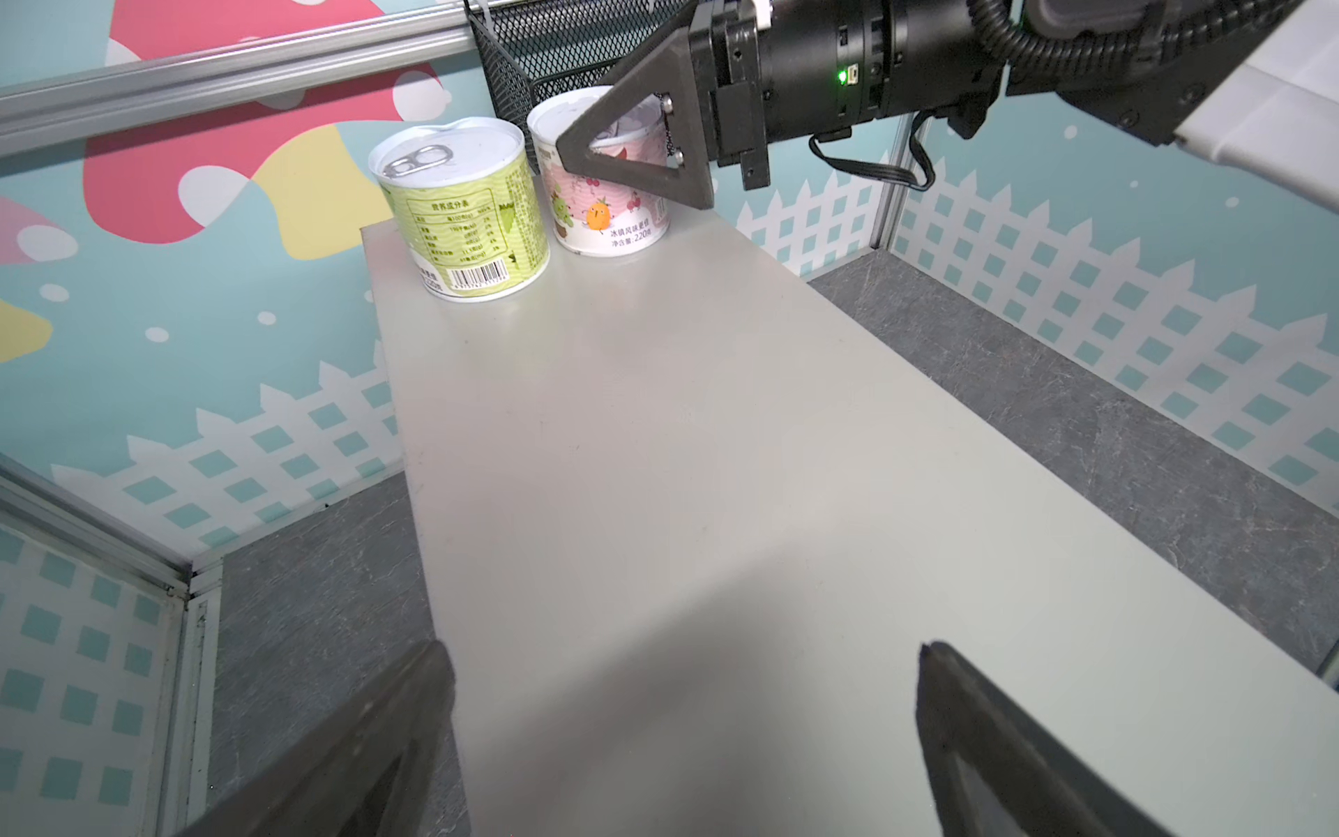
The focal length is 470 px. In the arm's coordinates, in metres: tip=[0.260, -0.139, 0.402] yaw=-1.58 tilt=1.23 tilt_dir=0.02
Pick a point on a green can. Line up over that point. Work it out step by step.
Green can: pixel (465, 217)
Spot straight below the gripper: (686, 728)
Offset right in the picture ≈ -0.101 m
Offset up in the picture ≈ 0.189 m
Picture right, in the arm's axes = (cos(yaw), sin(yaw)) = (cos(-1.58), sin(-1.58)) = (-0.009, -1.000)
Picture up, in the arm's axes = (-sin(yaw), cos(yaw)) = (1.000, -0.009)
Move = offset right × picture right + offset up × picture up = -0.101 × (-0.009, -1.000) + 0.189 × (1.000, -0.009) = (0.190, 0.099) m
Goal = tip + move = (0.260, -0.139) + (0.190, 0.099) = (0.450, -0.040) m
Length of the move = √(0.190² + 0.099²) = 0.214 m
Lined up to begin with (within 0.02 m)? 0.214 ≥ 0.02, so no
